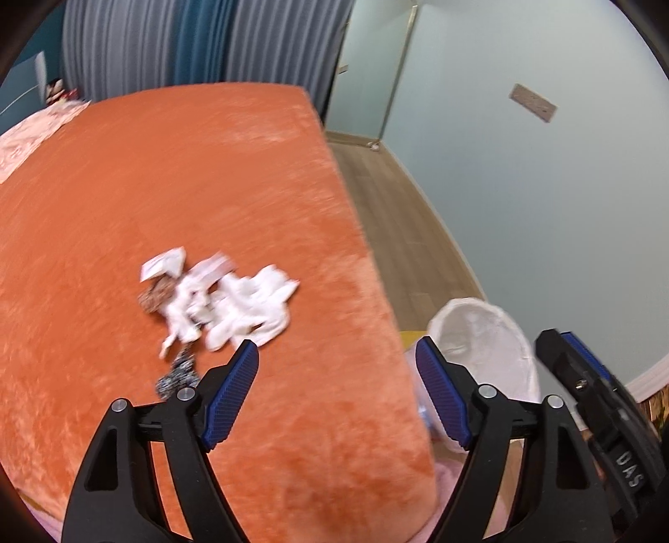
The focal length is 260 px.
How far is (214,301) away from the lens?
31.2 centimetres

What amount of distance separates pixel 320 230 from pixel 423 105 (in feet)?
4.854

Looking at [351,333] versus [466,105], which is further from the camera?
[466,105]

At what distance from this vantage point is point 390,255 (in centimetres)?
116.2

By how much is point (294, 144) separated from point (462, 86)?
1.103 metres

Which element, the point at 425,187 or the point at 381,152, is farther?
the point at 381,152

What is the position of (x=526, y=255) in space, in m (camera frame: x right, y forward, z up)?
(0.774, 0.834, 0.065)

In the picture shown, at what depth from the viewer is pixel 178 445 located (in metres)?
0.049

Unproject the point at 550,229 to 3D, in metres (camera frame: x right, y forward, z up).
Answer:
(0.815, 0.715, 0.158)

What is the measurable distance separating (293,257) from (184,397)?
0.334 m

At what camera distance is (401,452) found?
0.244 meters

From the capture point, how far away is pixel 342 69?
1.453 metres

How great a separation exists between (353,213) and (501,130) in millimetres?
949

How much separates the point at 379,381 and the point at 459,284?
3.381ft

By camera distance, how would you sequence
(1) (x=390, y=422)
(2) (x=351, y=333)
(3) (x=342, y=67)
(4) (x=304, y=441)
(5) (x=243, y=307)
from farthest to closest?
(3) (x=342, y=67) > (2) (x=351, y=333) > (5) (x=243, y=307) > (1) (x=390, y=422) > (4) (x=304, y=441)

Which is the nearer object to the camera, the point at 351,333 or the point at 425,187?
the point at 351,333

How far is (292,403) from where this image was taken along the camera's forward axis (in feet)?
0.853

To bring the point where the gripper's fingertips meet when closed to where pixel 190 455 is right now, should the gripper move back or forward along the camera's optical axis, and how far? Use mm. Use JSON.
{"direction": "back", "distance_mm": 84}

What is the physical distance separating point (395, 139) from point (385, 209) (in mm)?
735

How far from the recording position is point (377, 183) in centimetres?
155.2

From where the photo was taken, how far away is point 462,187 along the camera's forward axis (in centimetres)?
115.9

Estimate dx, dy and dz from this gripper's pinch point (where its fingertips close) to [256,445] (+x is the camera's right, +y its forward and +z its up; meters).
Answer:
(-0.084, 0.089, -0.150)

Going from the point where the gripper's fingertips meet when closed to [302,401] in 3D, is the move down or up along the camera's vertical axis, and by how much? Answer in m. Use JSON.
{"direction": "down", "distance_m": 0.113}

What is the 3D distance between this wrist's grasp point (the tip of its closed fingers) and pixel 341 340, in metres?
0.205

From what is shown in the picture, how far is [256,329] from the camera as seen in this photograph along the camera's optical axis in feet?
0.994

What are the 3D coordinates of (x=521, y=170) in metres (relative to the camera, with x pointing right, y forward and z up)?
(0.777, 0.805, 0.421)

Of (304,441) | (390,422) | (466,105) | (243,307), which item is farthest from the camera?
(466,105)
